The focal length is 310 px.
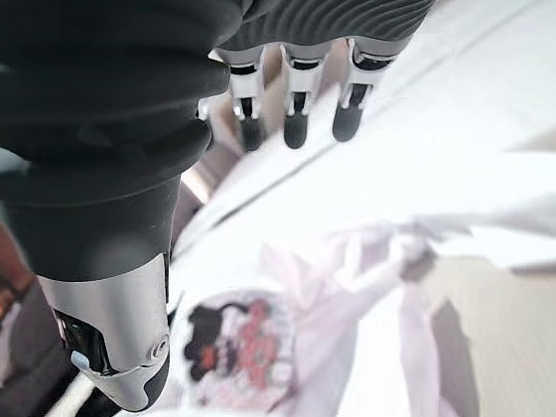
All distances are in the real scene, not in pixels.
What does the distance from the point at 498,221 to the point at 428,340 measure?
11.8 cm

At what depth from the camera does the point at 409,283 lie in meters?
0.257

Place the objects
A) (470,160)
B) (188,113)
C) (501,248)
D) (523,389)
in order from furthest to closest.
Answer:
1. (470,160)
2. (501,248)
3. (523,389)
4. (188,113)

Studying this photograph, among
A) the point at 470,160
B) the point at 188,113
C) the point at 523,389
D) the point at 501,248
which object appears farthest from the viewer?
the point at 470,160

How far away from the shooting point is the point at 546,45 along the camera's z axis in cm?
53.5

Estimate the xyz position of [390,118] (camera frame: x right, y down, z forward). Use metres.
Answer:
(0.229, -0.183, 0.679)

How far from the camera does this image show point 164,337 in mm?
83

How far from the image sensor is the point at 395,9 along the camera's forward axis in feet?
0.295

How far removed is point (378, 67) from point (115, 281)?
0.389 ft

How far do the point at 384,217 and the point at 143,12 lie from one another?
32.7cm

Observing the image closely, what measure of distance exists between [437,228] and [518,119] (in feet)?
0.690

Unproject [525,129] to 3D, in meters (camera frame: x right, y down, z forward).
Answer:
(0.264, -0.084, 0.366)

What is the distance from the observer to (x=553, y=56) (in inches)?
19.31

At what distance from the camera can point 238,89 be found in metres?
0.147

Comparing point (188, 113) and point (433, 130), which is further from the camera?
point (433, 130)

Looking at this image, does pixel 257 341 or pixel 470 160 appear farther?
pixel 470 160

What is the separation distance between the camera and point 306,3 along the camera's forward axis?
83 millimetres

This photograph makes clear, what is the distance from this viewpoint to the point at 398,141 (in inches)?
21.86

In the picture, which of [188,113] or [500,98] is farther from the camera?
[500,98]

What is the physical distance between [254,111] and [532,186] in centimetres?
24.5

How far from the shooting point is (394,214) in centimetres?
34.1

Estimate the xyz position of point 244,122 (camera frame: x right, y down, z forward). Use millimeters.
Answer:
(-17, -45, 165)

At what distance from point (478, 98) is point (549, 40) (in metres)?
0.163
